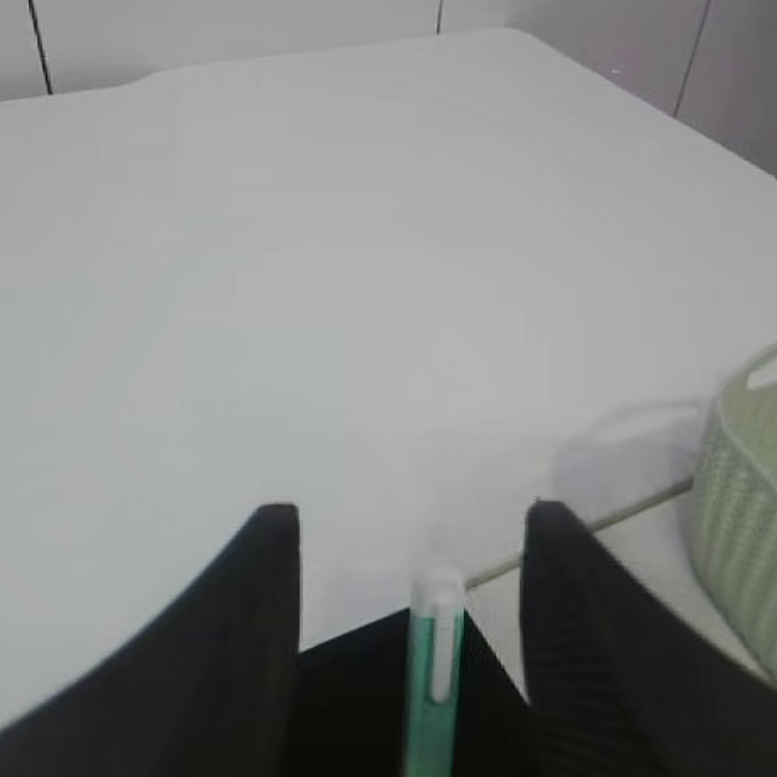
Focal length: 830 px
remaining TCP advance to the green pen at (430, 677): 8.1 cm.
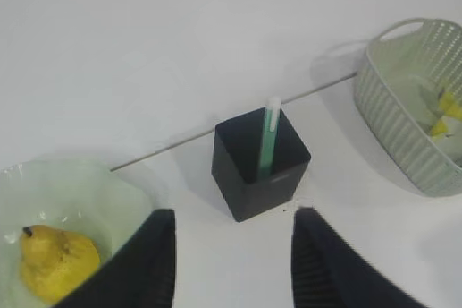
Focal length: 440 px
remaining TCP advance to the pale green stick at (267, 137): 30.4 cm.
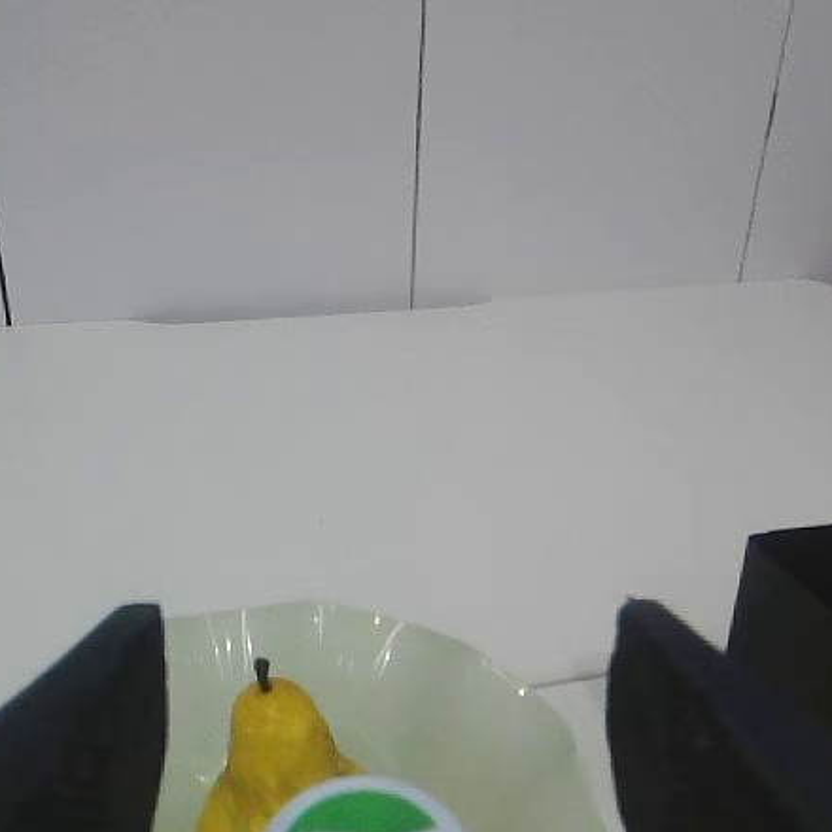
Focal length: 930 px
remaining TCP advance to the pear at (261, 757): 12.6 cm.
